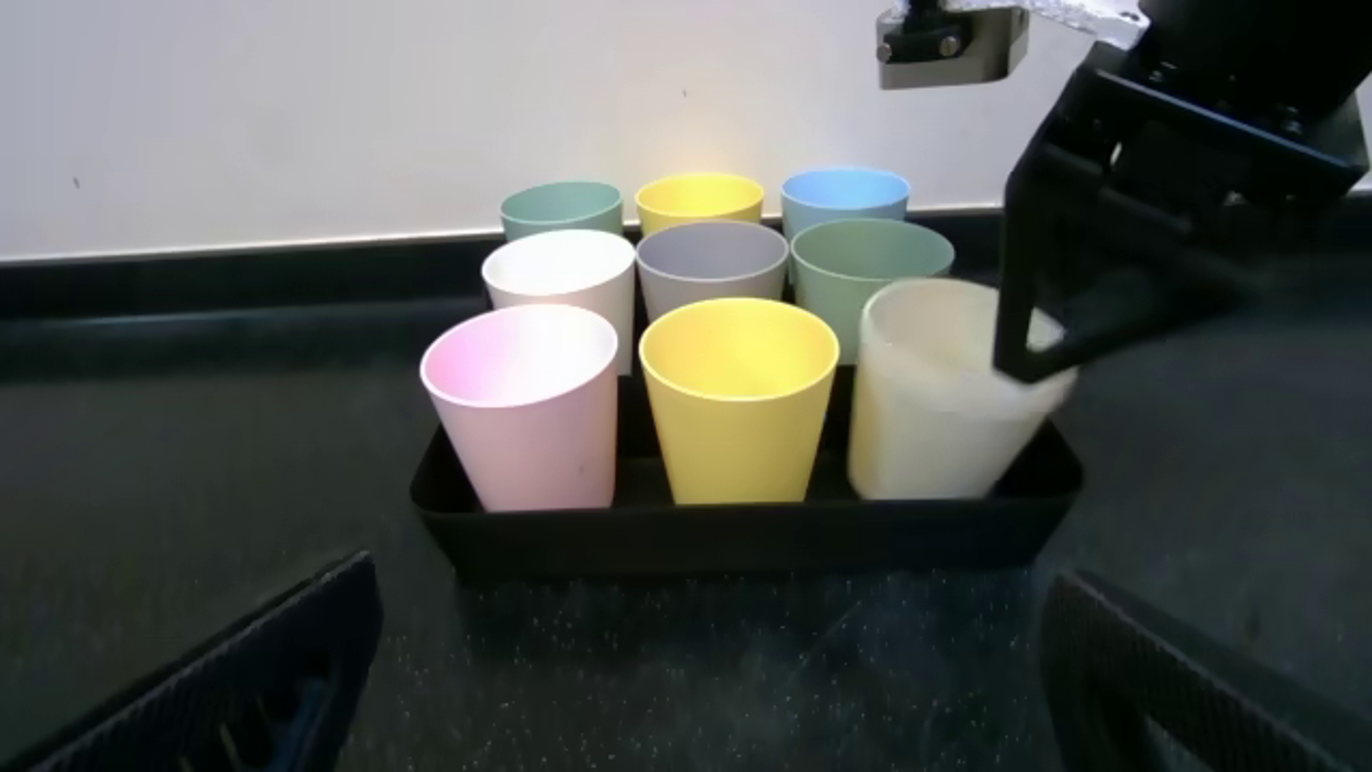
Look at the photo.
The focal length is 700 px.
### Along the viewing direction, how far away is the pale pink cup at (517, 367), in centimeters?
The pale pink cup at (517, 367) sits about 30 cm away.

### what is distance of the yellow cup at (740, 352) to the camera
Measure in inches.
Close to 12 in.

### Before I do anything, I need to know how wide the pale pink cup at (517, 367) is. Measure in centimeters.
Around 7 cm, I'd say.

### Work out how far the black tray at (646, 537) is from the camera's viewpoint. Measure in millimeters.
I'd say 270 mm.

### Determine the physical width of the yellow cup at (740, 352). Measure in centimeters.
I'd say 7 cm.

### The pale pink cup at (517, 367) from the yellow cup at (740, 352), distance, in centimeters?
About 10 cm.

